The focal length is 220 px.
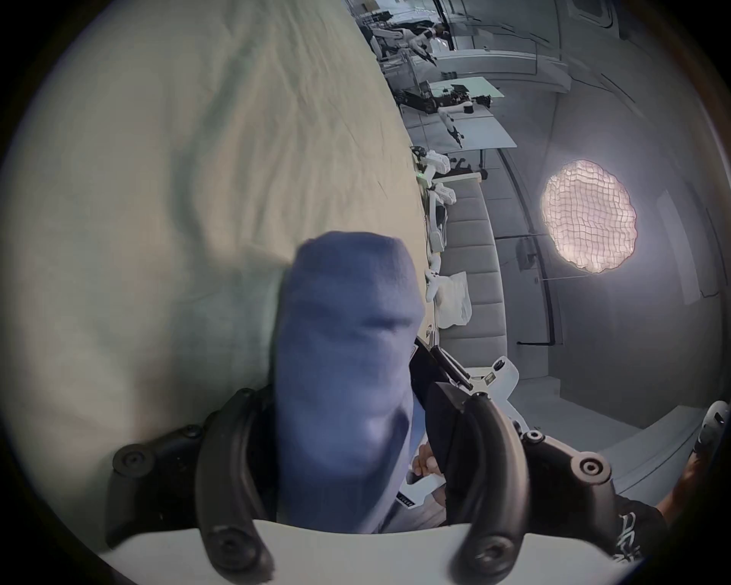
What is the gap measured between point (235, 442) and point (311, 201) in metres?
0.133

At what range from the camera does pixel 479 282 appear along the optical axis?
1010 mm

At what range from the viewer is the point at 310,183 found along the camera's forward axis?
0.127m

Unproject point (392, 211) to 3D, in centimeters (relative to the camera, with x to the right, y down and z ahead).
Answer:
(4.3, -13.4, 33.7)

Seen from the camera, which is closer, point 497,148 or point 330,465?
point 330,465

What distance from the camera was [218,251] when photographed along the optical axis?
6.9 centimetres

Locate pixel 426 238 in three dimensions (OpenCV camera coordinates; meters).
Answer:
(0.253, -0.228, 0.861)

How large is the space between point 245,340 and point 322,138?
0.515 ft

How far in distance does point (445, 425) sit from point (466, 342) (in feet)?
3.364

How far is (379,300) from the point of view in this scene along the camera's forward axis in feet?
0.265

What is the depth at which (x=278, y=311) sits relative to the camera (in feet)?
0.323

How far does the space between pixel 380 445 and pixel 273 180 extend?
0.442ft

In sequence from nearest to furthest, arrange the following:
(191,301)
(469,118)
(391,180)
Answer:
(191,301), (391,180), (469,118)

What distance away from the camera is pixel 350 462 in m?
0.067

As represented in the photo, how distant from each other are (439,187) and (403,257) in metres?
1.214

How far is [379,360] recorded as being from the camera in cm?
8.0

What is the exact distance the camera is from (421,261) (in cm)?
64.3

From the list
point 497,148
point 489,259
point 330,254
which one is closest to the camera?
point 330,254

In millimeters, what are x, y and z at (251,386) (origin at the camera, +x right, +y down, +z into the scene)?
(-51, 42, 82)

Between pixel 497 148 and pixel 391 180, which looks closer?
pixel 391 180

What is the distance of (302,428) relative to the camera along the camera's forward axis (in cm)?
6.6

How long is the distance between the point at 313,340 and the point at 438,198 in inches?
41.42
